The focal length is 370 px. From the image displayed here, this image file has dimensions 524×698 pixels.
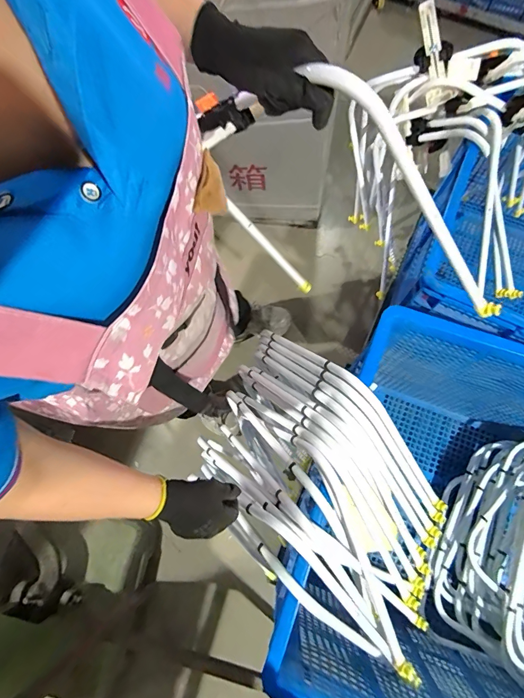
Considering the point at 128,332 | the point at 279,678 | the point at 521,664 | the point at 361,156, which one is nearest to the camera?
the point at 128,332

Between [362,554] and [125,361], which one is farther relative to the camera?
[362,554]

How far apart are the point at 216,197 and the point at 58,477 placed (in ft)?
0.982

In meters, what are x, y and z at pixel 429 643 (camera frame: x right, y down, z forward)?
(0.445, 0.780, 0.976)

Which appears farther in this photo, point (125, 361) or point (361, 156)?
point (361, 156)

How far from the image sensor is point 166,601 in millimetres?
1119

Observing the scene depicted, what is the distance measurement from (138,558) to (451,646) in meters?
0.942

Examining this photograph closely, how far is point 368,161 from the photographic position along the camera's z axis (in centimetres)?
108.7

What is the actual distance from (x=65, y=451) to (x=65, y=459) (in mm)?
13

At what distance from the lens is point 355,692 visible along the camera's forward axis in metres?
0.633

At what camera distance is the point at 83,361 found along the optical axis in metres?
0.216

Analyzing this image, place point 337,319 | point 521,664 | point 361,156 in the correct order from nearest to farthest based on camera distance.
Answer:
point 521,664
point 361,156
point 337,319

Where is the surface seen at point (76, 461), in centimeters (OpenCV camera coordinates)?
(-18.9, 11.4, 38.9)

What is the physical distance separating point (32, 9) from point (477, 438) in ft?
4.368

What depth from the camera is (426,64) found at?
835 millimetres

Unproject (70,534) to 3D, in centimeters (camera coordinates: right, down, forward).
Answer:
(-58.6, 57.0, 117.2)

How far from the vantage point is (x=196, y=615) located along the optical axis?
3.642 ft

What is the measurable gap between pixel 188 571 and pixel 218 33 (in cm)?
135.1

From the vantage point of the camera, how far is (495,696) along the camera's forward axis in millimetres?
838

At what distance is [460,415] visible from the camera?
1145 millimetres

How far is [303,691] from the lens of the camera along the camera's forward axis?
22.58 inches

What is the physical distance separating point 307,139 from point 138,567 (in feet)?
4.635

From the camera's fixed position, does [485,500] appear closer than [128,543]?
Yes
